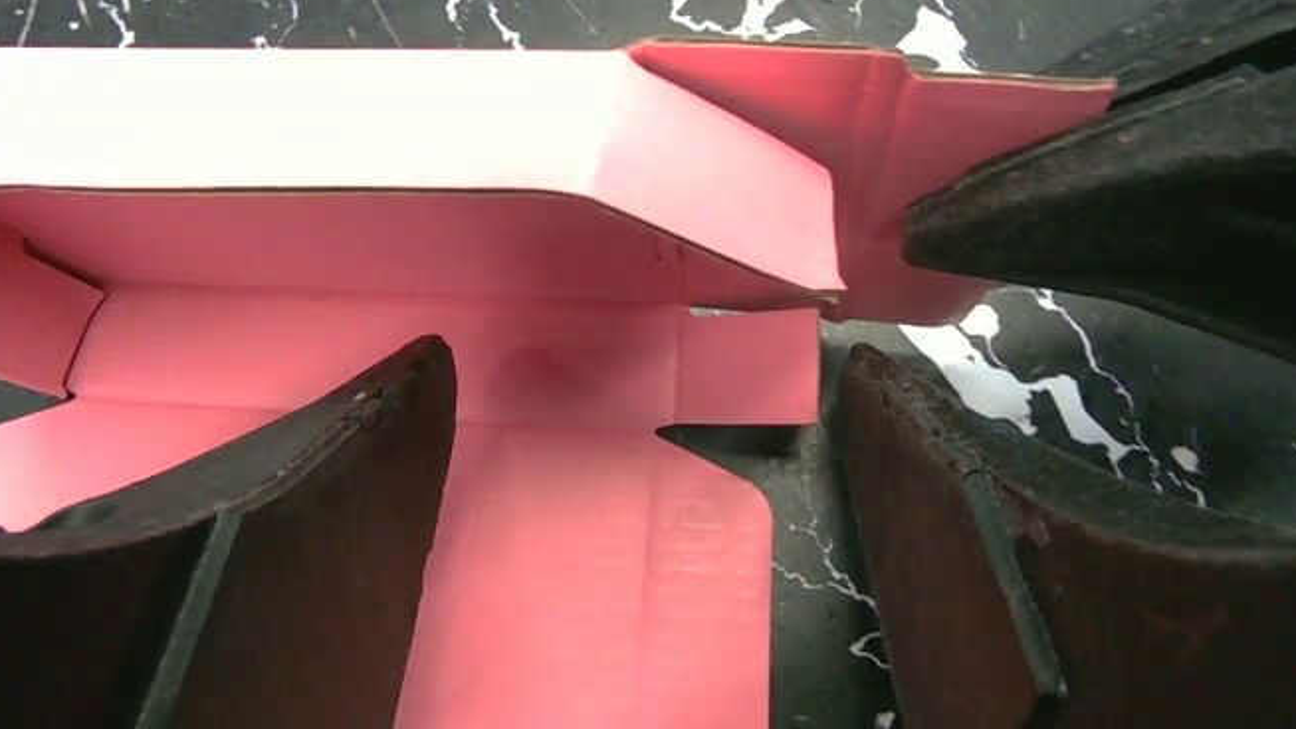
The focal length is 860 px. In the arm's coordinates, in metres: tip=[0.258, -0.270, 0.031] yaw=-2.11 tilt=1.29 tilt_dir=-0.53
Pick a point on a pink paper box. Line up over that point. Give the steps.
Pink paper box: at (163, 228)
Going straight down, the gripper lands at: (644, 363)
Error right in the picture ≈ -0.084 m
Error up in the picture ≈ 0.021 m
Picture right, in the arm's axes = (cos(yaw), sin(yaw)) = (cos(-2.11), sin(-2.11)) = (-0.513, -0.858)
Picture up, in the arm's axes = (-sin(yaw), cos(yaw)) = (0.858, -0.513)
Move = error right × picture right + error up × picture up = -0.084 × (-0.513, -0.858) + 0.021 × (0.858, -0.513) = (0.061, 0.061) m
Goal = tip + move = (0.258, -0.270) + (0.061, 0.061) = (0.319, -0.209) m
Length of the move = √(0.061² + 0.061²) = 0.086 m
Lined up before moving (within 0.02 m)? 0.086 ≥ 0.02, so no
